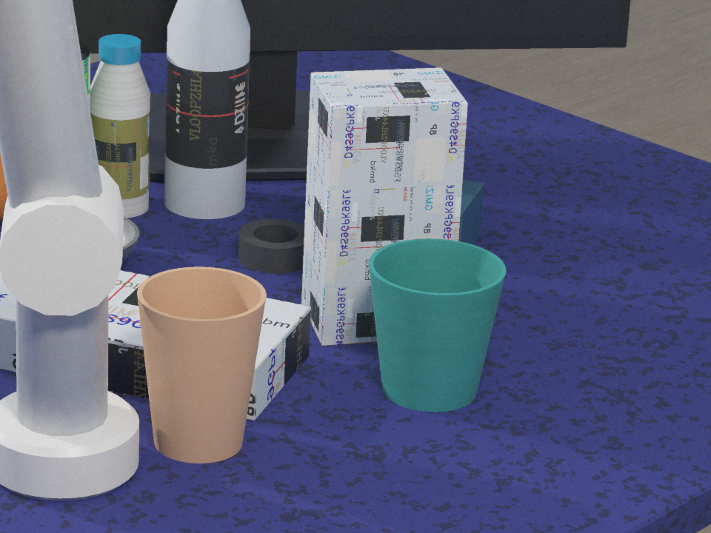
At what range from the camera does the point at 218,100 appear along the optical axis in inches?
74.96

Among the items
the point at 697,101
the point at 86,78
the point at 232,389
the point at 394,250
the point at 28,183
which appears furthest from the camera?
the point at 697,101

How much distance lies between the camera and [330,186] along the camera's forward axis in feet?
5.604

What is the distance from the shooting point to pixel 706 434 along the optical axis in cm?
166.5

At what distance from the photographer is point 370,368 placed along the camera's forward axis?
5.672 feet

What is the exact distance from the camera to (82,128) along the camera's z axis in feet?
4.873

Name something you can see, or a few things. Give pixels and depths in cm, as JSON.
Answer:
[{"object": "cup", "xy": [200, 358], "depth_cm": 156.1}, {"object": "bottle", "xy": [123, 119], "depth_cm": 190.3}]

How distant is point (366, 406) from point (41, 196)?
29.5 centimetres

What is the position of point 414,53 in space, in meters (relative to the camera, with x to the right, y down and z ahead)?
(0.105, -0.379, 4.706)

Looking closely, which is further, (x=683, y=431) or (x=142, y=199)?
(x=142, y=199)

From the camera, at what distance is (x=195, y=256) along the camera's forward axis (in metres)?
1.879

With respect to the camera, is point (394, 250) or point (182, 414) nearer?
point (182, 414)

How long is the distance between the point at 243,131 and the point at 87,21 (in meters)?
0.176

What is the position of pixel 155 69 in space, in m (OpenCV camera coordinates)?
(-0.168, -0.166, 2.227)

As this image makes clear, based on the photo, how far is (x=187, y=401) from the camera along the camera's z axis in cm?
157.8

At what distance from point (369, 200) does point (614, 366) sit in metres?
0.197

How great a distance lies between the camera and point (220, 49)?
1889 millimetres

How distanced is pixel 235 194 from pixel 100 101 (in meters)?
0.124
